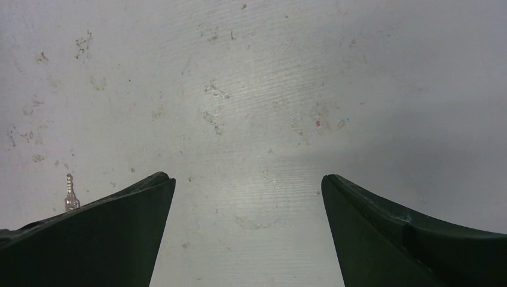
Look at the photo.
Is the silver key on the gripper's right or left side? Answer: To center on the silver key, the arm must translate left.
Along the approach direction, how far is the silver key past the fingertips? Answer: The approach-axis offset between the TCP and the silver key is 81 millimetres.
